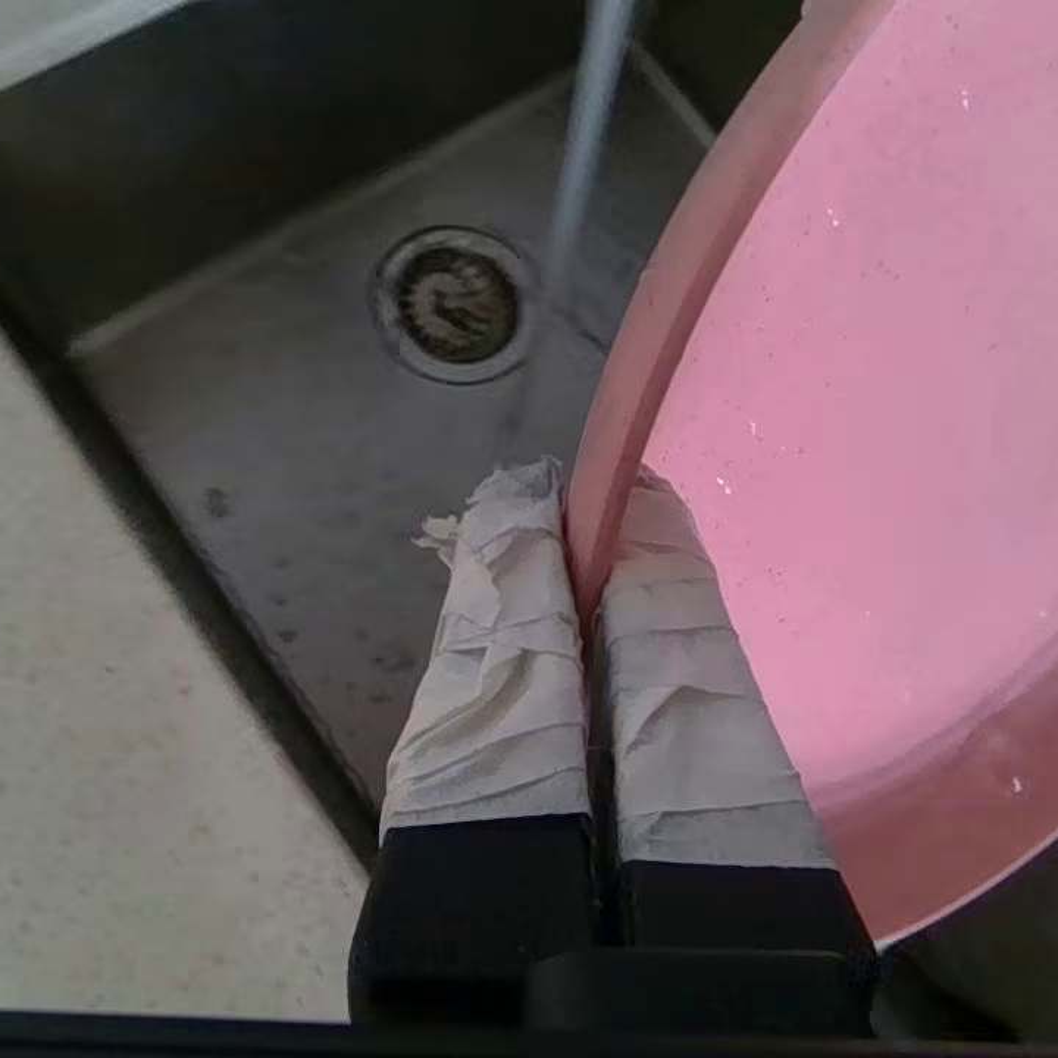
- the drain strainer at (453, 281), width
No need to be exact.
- About 10 cm, judging by the image.
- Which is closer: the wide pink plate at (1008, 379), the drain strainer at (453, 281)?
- Going with the wide pink plate.
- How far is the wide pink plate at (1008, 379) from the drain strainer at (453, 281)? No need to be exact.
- Estimated: 50 cm.
